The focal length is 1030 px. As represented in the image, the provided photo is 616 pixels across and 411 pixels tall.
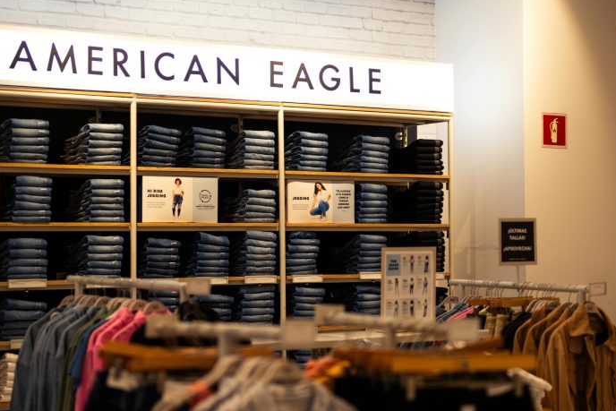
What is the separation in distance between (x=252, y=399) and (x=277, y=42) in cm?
497

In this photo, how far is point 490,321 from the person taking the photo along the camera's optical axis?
4929 millimetres

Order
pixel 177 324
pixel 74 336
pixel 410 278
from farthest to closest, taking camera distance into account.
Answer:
pixel 410 278, pixel 74 336, pixel 177 324

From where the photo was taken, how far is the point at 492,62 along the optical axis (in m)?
7.25

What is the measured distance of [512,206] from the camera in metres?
7.07

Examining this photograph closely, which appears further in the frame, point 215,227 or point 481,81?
point 481,81

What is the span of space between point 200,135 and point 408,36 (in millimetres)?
2232

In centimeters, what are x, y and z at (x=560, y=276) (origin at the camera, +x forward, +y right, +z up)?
(712, 174, -49)

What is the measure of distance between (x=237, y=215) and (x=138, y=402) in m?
3.57

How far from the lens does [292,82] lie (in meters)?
6.34

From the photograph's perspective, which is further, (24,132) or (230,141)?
(230,141)

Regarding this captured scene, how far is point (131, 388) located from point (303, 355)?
3.45m

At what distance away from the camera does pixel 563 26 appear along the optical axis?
283 inches

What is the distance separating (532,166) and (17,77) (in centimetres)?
346

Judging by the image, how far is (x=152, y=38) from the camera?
231 inches

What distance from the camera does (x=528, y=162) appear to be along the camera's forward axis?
7.00 meters

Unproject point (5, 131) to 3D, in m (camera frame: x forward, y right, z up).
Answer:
(5.66, -1.66, 0.41)

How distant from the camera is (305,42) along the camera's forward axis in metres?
7.30

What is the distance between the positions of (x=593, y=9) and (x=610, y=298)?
6.79 ft

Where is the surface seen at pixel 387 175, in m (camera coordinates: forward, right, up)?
(6.71, 0.52, 0.19)

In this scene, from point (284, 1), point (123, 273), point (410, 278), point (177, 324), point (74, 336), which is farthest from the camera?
point (284, 1)

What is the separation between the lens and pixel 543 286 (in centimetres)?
492

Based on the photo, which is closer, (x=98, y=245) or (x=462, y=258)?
(x=98, y=245)
